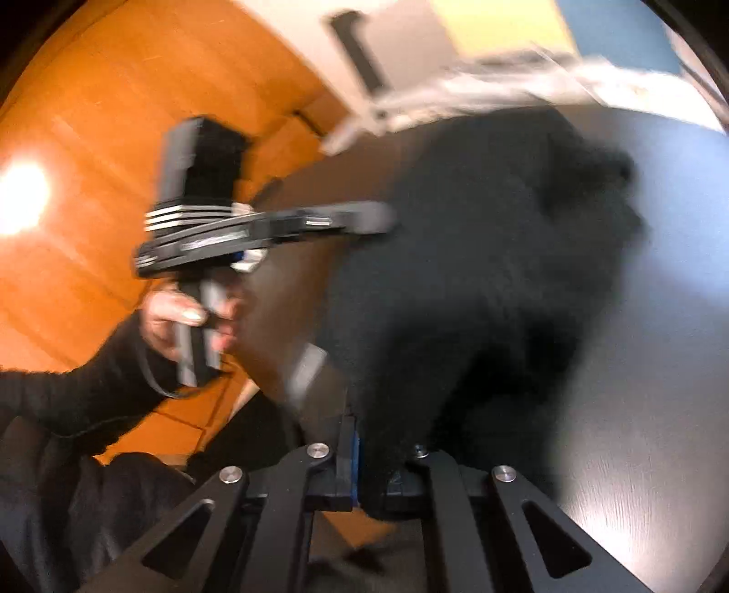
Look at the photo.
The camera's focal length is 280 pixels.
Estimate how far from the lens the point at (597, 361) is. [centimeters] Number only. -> 11.5
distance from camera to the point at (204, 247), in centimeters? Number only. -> 15.2
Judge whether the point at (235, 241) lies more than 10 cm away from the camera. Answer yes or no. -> yes
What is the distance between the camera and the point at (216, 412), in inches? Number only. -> 51.3
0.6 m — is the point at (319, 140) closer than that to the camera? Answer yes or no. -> no
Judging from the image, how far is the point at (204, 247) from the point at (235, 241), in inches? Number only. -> 0.9
